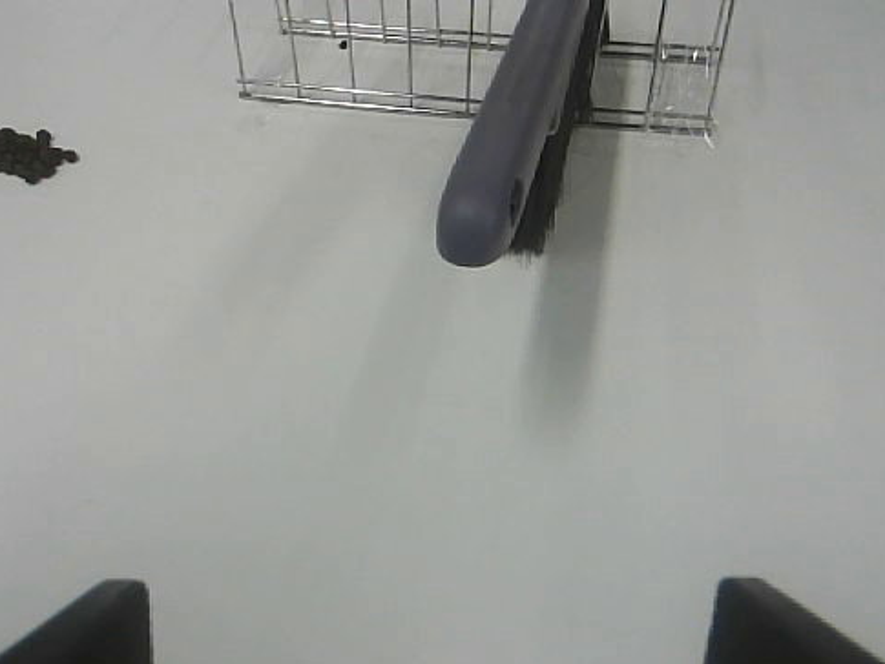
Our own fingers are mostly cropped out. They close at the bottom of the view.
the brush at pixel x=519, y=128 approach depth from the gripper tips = 26.4 cm
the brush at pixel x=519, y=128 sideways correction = 4.1 cm right
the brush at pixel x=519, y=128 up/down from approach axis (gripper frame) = 4.7 cm up
